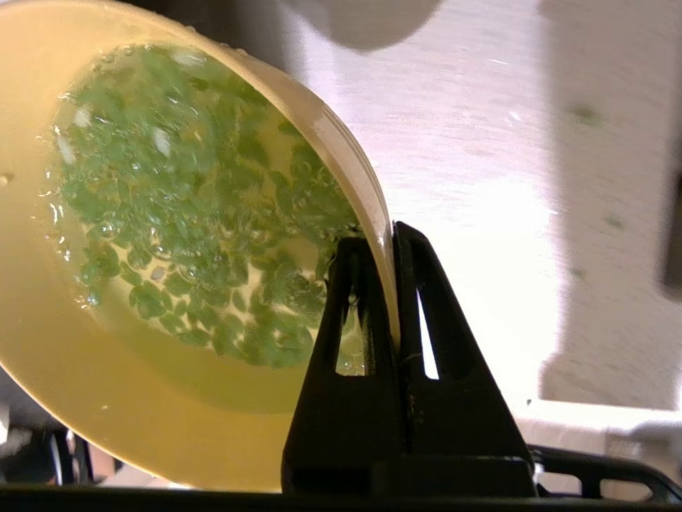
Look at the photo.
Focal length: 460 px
pixel (241, 41) depth value	31.4 cm
camera range to pixel (611, 232)	29.3 cm
distance camera to pixel (666, 336)	31.3 cm
range to pixel (583, 318)	32.5 cm
pixel (546, 153) camera depth	28.5 cm
range to pixel (663, 294)	30.1 cm
